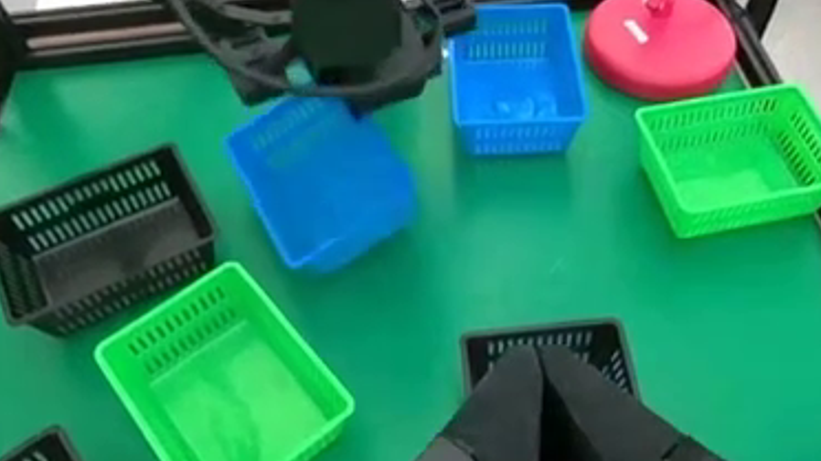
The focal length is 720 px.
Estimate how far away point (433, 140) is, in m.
0.66
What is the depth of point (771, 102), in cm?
61.8
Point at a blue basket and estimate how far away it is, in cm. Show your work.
Position in the image: (325, 181)
Opposite edges: (259, 216), (388, 136)
Span in pixels = √((388 − 259)² + (216 − 136)²) = 152 px
True span ≈ 13.1 cm
Depth = focal length × true span ÷ span in pixels = 720 × 13.1 ÷ 152 = 62.1 cm
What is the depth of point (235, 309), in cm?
53.7
